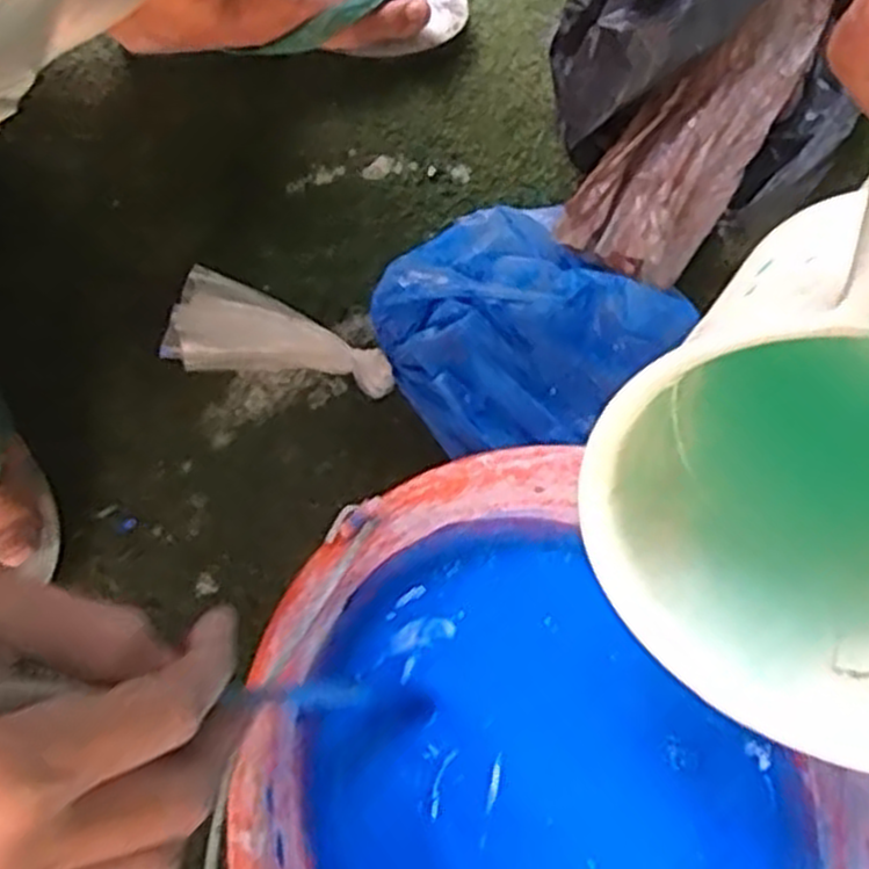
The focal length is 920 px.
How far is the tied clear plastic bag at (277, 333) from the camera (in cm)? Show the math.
Opposite edges: (179, 295), (393, 391)
Real size ≈ 13.7 cm
Size in the image = sqrt((393 - 179)^2 + (391 - 295)^2) = 235 px
Depth = focal length * real size / size in the image = 920 * 13.7 / 235 = 53.6 cm
